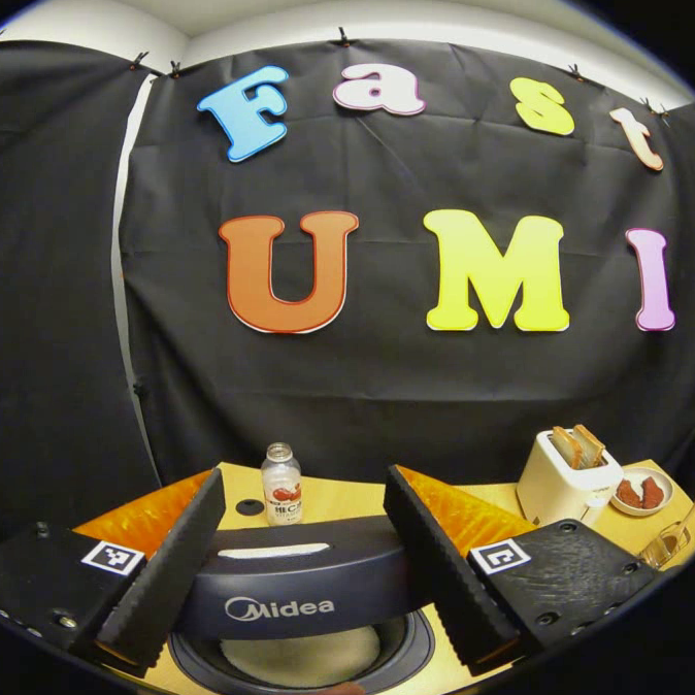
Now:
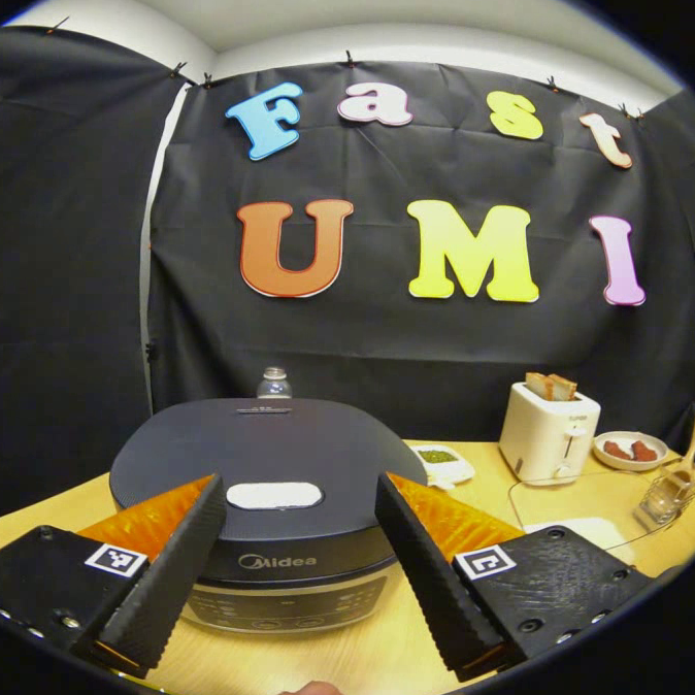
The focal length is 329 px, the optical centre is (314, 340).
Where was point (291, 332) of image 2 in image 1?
[291, 373]
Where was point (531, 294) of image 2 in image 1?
[562, 322]
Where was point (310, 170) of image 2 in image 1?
[304, 174]
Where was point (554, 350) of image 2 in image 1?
[581, 383]
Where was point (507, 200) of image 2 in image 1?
[538, 209]
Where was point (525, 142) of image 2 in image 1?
[555, 139]
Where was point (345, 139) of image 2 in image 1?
[344, 134]
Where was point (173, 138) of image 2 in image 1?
[138, 141]
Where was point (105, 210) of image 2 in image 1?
[65, 240]
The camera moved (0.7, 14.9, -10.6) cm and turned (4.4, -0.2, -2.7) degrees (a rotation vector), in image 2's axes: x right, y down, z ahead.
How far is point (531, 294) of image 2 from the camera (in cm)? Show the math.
Match in image 1: (562, 322)
Lens distortion: too large to triangulate
Estimated depth ≈ 65.9 cm
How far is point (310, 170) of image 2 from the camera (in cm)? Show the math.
Match in image 1: (304, 174)
Lens distortion: too large to triangulate
Estimated depth ≈ 76.8 cm
